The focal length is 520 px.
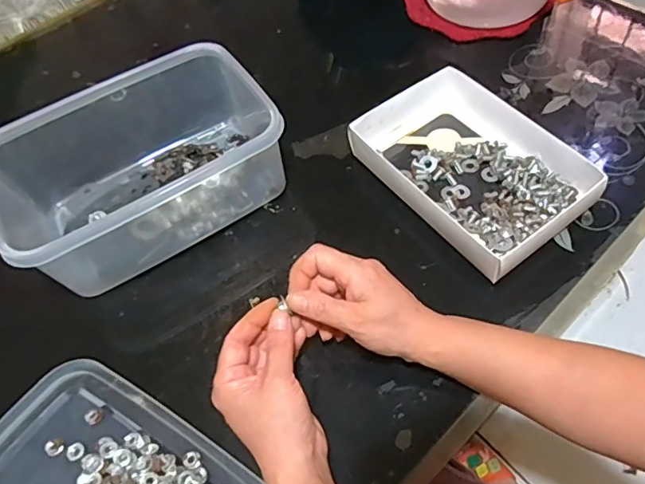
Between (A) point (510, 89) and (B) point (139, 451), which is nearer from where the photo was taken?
(B) point (139, 451)

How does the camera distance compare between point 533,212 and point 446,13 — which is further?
point 446,13

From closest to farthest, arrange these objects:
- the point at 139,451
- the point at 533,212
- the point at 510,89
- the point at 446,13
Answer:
the point at 139,451 < the point at 533,212 < the point at 510,89 < the point at 446,13

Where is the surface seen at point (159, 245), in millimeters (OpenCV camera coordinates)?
(-147, 4, 497)

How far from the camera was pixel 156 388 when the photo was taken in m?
0.428

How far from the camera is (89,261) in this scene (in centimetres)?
50.7

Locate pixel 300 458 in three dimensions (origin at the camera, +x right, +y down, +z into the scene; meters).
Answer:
(-0.012, 0.141, 0.336)

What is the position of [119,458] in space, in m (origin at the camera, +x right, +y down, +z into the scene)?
(-0.146, 0.158, 0.394)

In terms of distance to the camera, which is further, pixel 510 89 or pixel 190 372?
pixel 510 89

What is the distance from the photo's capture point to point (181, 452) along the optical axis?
39.0 centimetres

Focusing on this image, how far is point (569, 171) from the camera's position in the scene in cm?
45.8

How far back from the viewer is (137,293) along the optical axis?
48.2 centimetres

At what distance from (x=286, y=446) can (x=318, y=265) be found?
0.127m

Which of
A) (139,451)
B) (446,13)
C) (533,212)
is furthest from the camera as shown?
(446,13)

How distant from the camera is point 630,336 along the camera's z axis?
0.806m

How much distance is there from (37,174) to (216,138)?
6.86 inches

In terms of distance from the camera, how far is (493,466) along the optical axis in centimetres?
69.7

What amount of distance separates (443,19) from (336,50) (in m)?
0.267

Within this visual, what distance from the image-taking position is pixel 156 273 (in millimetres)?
490

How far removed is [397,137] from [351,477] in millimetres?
329

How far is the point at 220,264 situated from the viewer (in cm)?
48.8

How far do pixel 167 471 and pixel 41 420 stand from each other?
117 mm

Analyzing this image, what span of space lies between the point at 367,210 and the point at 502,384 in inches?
8.33
